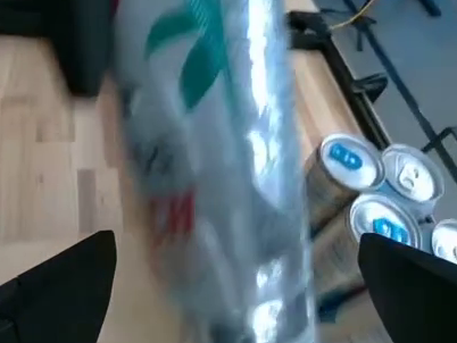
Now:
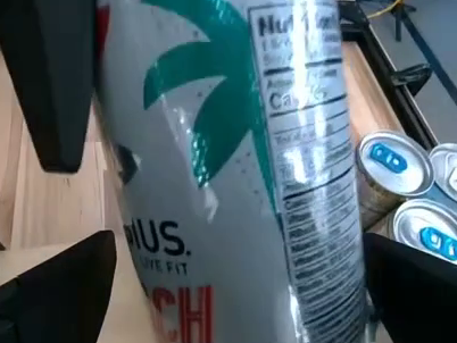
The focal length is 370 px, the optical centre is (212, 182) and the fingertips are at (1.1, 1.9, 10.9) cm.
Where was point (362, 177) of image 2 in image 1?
[322, 173]
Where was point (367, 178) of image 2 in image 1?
[327, 175]
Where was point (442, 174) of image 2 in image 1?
[393, 172]
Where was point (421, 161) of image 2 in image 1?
[374, 160]
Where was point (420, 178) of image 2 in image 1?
[373, 175]
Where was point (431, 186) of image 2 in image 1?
[383, 182]
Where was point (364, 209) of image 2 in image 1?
[323, 202]
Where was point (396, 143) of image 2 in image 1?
[353, 144]
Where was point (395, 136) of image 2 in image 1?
[352, 138]
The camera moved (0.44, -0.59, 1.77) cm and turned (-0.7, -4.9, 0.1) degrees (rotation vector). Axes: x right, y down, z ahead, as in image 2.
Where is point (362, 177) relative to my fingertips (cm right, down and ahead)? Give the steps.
Match in image 1: (322, 173)
Lens distortion: small
Corrected for the turn = (322, 173) rotated by (0.7, 4.9, -0.1) degrees = (357, 168)
Disparity in y = 168 - 177 = -9 px, too small to triangulate
Depth by eye ≈ 23.7 cm
Right of the camera = (x - centre x) * depth / focal length = (362 - 212) * 23.7 / 370 = 9.6 cm
Down from the camera = (y - centre y) * depth / focal length = (177 - 182) * 23.7 / 370 = -0.3 cm
Offset = (right, down, depth) - fingertips = (9.6, -0.3, 23.7) - (1.1, 1.9, 10.9) = (8.5, -2.2, 12.8) cm
Would closing now pinch that exact spot? no
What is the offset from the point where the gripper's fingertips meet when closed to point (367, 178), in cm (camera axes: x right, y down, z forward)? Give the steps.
Match in image 1: (327, 175)
Lens distortion: small
Corrected for the turn = (327, 175) rotated by (0.7, 4.9, -0.1) degrees = (363, 170)
Disparity in y = 170 - 178 = -8 px, too small to triangulate
Depth by eye ≈ 23.4 cm
Right of the camera = (x - centre x) * depth / focal length = (367 - 212) * 23.4 / 370 = 9.8 cm
Down from the camera = (y - centre y) * depth / focal length = (178 - 182) * 23.4 / 370 = -0.3 cm
Offset = (right, down, depth) - fingertips = (9.8, -0.3, 23.4) - (1.1, 1.9, 10.9) = (8.7, -2.2, 12.5) cm
Would closing now pinch that exact spot? no
